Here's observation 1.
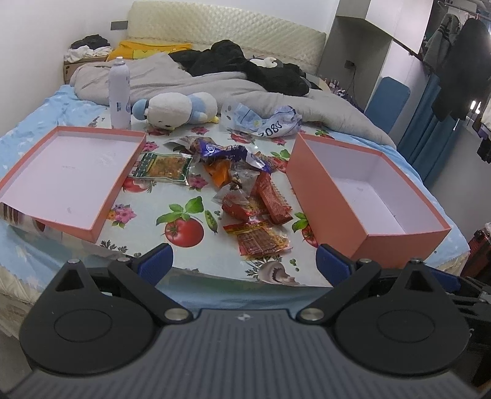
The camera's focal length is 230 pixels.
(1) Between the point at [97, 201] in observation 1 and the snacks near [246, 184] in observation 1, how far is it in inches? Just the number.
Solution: 11.7
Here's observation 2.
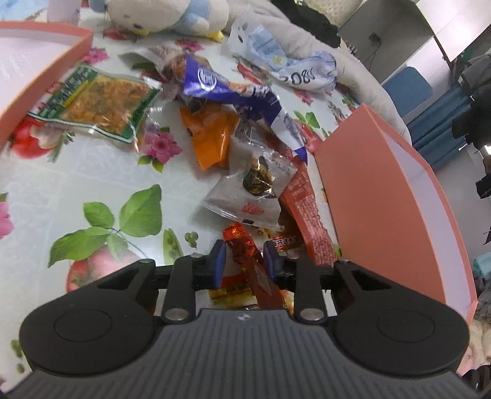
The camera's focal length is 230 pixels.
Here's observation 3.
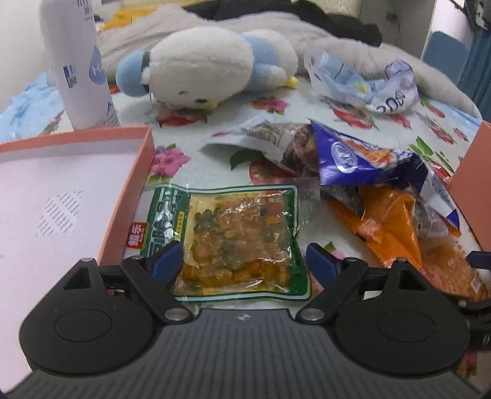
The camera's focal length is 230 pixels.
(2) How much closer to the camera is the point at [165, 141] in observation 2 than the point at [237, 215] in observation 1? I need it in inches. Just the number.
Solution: 7.7
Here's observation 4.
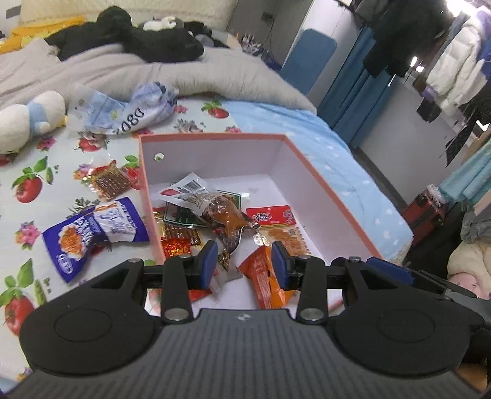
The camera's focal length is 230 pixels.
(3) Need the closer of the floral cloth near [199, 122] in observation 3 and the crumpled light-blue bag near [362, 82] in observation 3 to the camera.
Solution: floral cloth
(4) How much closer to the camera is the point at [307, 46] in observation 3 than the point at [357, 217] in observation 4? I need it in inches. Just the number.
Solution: 8.5
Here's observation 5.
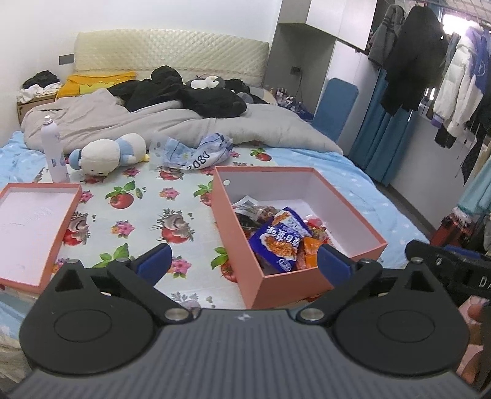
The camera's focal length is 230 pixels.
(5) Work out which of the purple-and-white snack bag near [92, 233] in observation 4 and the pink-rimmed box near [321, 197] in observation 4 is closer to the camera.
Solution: purple-and-white snack bag
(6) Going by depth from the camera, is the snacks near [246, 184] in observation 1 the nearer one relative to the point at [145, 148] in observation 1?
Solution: Yep.
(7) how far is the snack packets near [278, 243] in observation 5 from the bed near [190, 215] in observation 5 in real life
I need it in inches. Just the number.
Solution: 9.4
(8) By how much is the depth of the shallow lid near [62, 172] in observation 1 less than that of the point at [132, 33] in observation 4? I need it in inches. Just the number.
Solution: 8.8
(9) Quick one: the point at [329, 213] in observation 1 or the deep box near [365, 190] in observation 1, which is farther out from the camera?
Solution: deep box near [365, 190] in observation 1
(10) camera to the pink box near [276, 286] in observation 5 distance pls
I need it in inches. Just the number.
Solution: 13.3
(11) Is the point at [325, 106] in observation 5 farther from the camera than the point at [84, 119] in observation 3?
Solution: Yep.
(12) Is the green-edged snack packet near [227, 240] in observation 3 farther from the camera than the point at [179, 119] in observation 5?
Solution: Nope.
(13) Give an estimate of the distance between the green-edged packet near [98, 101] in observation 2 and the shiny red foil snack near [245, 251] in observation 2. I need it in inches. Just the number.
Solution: 8.2
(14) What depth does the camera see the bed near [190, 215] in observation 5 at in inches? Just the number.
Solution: 22.8
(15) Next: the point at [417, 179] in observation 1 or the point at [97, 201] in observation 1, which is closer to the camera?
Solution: point at [97, 201] in observation 1
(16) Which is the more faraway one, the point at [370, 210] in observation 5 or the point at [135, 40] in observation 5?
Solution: point at [135, 40] in observation 5
